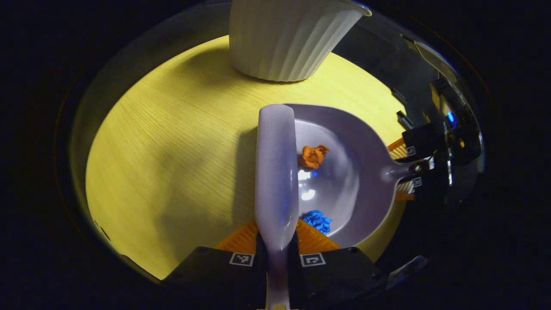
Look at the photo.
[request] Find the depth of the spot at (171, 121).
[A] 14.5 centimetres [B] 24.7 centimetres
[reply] A
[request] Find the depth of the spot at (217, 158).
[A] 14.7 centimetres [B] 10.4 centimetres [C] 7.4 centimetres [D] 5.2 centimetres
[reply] A
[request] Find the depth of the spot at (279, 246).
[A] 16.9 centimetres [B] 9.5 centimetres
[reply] B
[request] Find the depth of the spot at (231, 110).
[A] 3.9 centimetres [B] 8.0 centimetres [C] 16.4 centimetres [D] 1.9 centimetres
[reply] C
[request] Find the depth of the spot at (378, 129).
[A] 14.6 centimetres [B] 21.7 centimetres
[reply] B
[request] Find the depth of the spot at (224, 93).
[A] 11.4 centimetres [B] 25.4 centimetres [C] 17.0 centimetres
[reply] C
